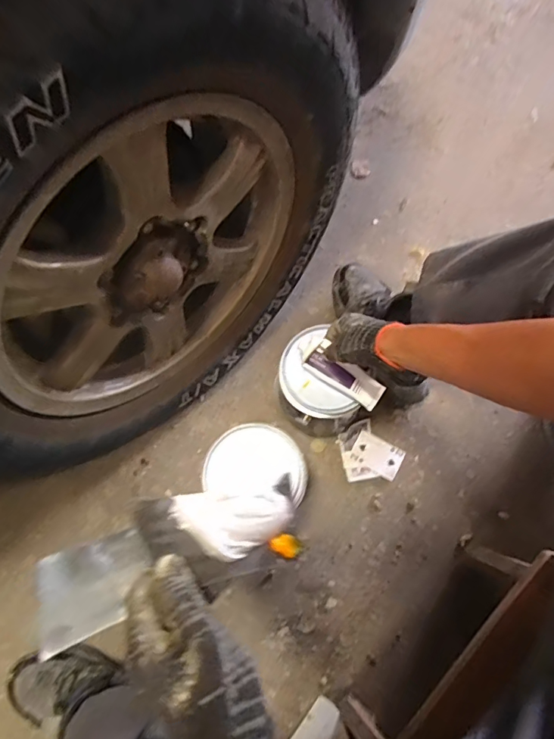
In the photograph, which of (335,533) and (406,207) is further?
(406,207)

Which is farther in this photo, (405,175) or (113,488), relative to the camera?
(405,175)

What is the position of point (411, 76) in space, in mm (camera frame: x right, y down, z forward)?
(310, -676, 1063)

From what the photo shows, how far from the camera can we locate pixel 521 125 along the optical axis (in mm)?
1066

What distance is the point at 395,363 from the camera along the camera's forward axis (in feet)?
1.797

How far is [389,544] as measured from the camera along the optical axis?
744mm

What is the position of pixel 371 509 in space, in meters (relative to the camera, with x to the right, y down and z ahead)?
(0.157, 0.233, 0.766)

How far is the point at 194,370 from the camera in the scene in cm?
75.5

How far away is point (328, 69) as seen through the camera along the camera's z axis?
0.466 metres

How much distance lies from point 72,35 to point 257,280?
47.1 centimetres

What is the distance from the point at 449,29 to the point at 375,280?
752mm

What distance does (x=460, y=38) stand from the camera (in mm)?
1125

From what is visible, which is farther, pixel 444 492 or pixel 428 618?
pixel 444 492

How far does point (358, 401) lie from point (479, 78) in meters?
0.912

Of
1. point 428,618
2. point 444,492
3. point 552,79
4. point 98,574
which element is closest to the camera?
point 98,574

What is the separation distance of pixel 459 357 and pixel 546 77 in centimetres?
104.6

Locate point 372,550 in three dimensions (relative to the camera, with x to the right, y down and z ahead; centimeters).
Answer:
(15.4, 29.0, 74.1)

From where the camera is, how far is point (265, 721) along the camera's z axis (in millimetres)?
284

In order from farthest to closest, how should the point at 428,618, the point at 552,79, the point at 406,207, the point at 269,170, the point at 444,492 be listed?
the point at 552,79, the point at 406,207, the point at 444,492, the point at 428,618, the point at 269,170

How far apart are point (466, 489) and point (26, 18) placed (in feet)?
2.606

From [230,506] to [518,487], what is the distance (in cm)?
60.0

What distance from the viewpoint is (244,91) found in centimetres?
41.9

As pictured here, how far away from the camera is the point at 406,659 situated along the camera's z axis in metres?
0.674
